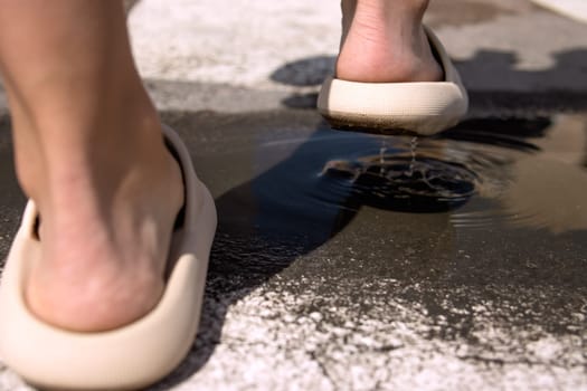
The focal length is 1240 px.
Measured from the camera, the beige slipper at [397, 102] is 32.7 inches away.
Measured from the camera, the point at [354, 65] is 33.8 inches away.
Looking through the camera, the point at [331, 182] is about 35.4 inches away.
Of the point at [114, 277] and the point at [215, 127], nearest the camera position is the point at [114, 277].
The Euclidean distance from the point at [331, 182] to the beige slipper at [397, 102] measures 3.8 inches.
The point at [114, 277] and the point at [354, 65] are 11.7 inches apart.
